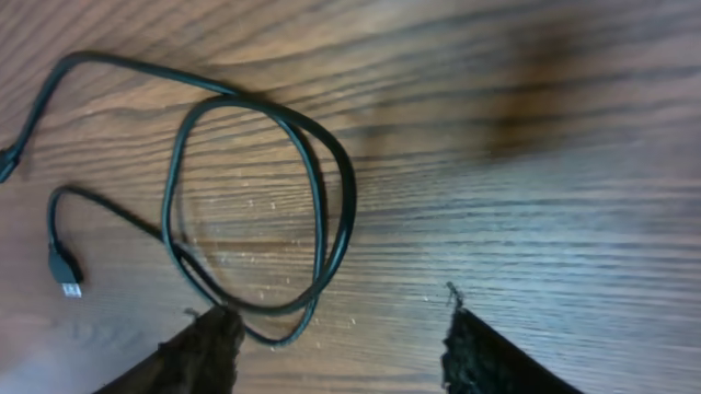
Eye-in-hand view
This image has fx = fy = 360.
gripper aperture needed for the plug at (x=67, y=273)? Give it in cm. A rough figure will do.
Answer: approximately 2 cm
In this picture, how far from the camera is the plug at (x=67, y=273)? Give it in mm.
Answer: approximately 260 mm
